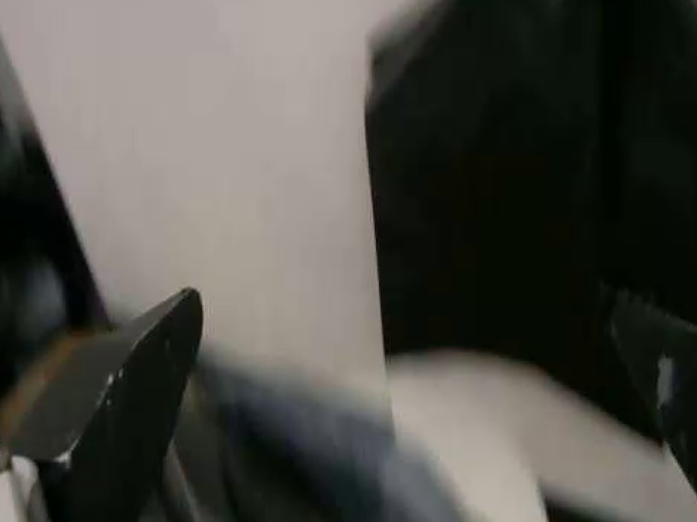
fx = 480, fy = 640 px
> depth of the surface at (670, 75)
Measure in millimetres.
roughly 328 millimetres
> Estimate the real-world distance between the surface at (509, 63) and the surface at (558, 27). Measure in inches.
roughly 1.5 inches
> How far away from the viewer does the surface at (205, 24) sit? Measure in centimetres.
roughly 54.2 centimetres
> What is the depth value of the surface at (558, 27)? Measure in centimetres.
roughly 35.2 centimetres
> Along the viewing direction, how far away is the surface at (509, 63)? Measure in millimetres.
roughly 377 millimetres
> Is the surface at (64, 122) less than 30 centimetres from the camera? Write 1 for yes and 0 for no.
0
